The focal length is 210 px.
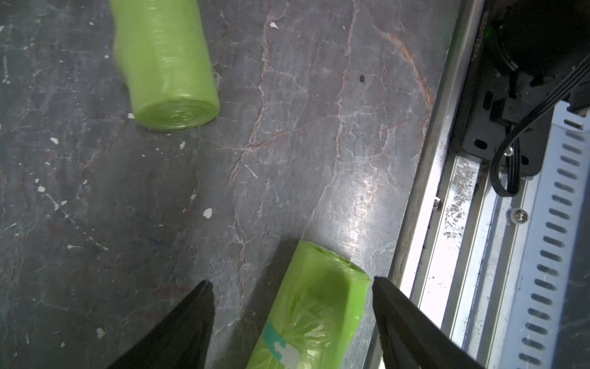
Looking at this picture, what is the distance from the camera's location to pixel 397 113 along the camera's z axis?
6.91 inches

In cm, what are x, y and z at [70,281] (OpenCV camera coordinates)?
(-16.9, 7.4, 15.5)

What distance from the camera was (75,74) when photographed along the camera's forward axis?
16.9 cm

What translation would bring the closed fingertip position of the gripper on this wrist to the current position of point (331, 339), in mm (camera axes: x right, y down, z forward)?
(21, 36, 21)

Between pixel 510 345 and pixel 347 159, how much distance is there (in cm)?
18.7

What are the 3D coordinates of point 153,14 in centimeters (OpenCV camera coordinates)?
(-8.6, -9.2, 12.5)

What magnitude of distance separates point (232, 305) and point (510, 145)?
0.785 ft

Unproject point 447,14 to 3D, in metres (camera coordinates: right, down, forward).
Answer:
(0.138, -0.136, 0.185)

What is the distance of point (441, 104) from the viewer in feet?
0.583

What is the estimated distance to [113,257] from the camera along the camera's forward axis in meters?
0.158

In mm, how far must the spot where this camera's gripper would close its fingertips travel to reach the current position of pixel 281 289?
41

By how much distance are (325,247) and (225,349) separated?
0.340 ft

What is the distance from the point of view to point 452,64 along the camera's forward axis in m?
0.179

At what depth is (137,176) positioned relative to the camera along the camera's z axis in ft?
0.537

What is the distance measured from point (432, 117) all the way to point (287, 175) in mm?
134

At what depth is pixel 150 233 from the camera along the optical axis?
160mm

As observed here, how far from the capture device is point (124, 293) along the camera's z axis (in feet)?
0.511

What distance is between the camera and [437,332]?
66 mm

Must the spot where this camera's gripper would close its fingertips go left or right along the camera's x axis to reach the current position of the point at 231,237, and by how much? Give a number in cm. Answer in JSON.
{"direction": "left", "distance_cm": 5.0}

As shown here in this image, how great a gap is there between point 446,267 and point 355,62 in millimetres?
177

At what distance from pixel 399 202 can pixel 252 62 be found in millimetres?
164

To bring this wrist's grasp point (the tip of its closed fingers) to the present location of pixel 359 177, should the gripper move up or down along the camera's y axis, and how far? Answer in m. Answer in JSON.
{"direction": "up", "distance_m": 0.050}
